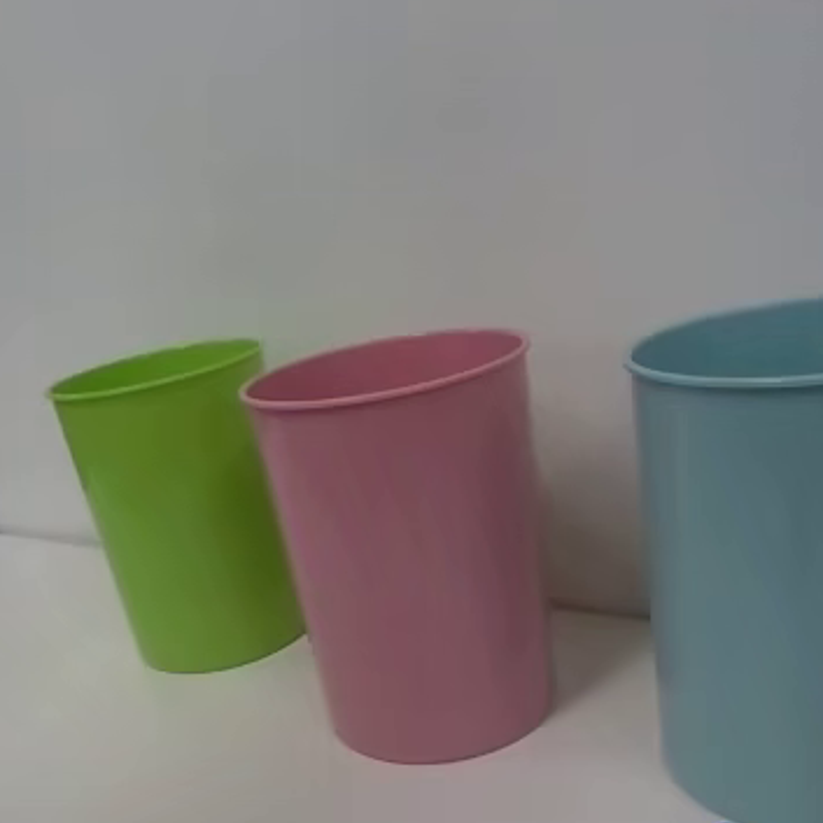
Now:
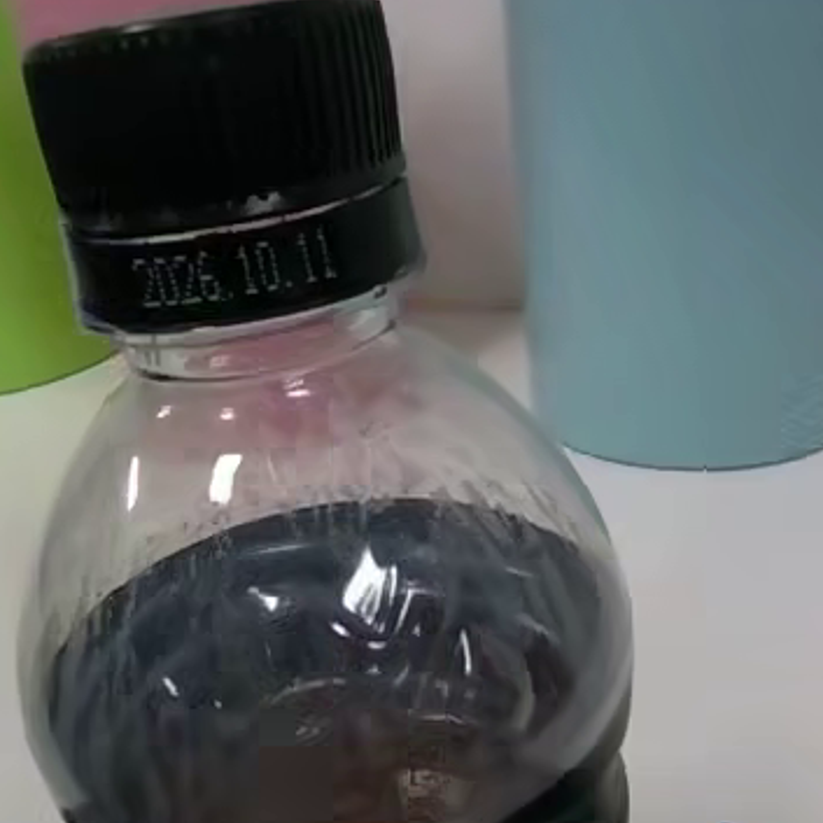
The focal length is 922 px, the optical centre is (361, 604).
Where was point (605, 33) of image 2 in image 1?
[721, 525]
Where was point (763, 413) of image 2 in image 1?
out of view
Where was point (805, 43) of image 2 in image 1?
out of view
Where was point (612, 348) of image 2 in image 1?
[730, 737]
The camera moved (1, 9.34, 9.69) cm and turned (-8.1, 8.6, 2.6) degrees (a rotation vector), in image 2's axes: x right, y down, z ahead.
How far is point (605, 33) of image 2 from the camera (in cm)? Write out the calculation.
Match in image 1: (721, 525)
Lens distortion: too large to triangulate
Depth by eye: about 29.8 cm
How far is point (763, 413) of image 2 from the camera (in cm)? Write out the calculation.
Match in image 1: out of view, so can't triangulate
Depth by eye: about 35.6 cm
